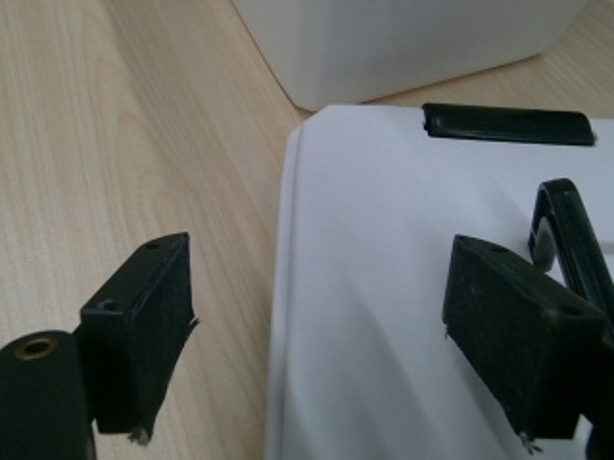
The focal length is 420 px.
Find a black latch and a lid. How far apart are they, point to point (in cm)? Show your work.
Black latch: pixel (507, 123), depth ≈ 16.7 cm
Lid: pixel (390, 288), depth ≈ 13.6 cm
Difference in the image plane ≈ 8.4 cm
Depth difference = 16.7 - 13.6 = 3.1 cm
Distance = sqrt(difference in the image plane^2 + depth difference^2) = sqrt(8.4^2 + 3.1^2) = 9.0 cm
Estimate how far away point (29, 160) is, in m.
0.187
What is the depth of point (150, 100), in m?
0.206
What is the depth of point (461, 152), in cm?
16.3
